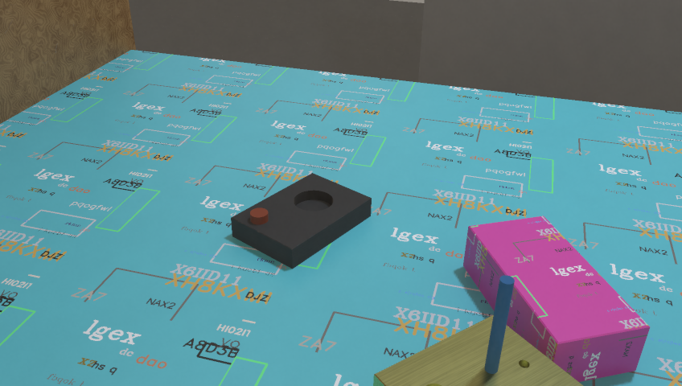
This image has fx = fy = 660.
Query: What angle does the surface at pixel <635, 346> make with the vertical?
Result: about 0 deg
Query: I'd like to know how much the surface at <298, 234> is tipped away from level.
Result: about 0 deg
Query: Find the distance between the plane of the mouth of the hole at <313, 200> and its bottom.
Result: about 0.010m
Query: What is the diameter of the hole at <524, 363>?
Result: about 0.006m
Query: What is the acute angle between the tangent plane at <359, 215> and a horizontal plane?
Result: about 90 deg
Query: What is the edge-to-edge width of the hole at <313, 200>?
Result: about 0.035m
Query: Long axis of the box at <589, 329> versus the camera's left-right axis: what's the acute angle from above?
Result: about 76 deg
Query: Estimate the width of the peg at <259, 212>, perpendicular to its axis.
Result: about 0.015m
